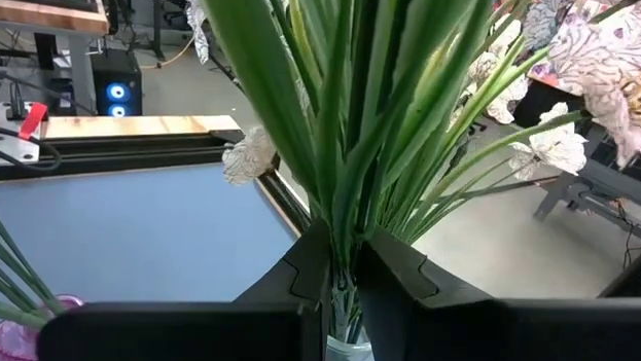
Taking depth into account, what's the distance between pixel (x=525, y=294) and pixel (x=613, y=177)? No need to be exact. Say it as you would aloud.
One hundred three centimetres.
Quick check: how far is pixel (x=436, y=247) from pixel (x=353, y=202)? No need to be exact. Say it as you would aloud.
One hundred ninety-nine centimetres.
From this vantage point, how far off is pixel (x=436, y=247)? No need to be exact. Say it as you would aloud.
One hundred ninety-three centimetres.
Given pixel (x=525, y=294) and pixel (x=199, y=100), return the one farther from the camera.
Pixel (x=199, y=100).
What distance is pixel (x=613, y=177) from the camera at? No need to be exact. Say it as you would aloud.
Two hundred seven centimetres.
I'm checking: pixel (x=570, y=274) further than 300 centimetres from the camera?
No.
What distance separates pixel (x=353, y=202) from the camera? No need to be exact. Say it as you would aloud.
Nine centimetres.
